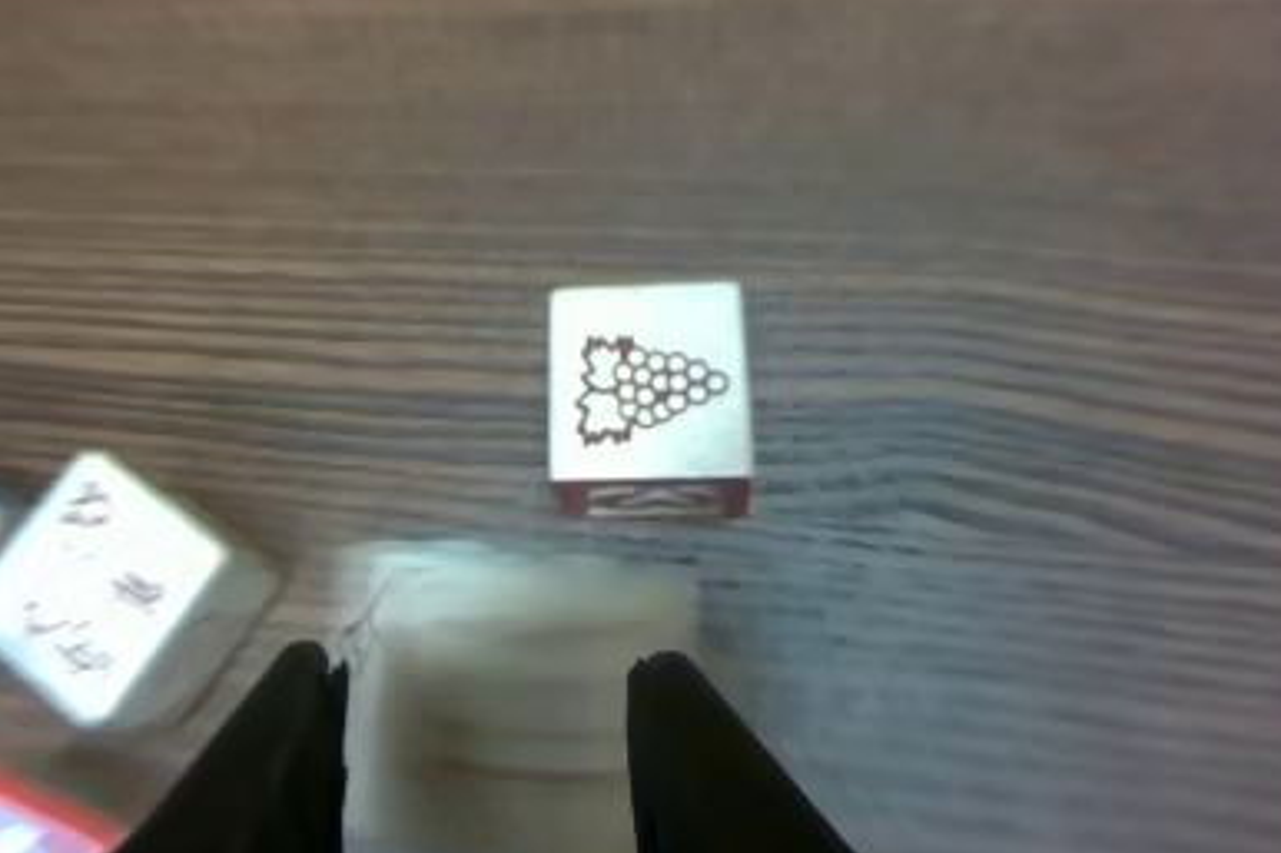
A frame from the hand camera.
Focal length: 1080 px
**Question:** Measured side to side, is the animal cube seen at (x=124, y=592) larger than 20 millimeters?
**Answer:** yes

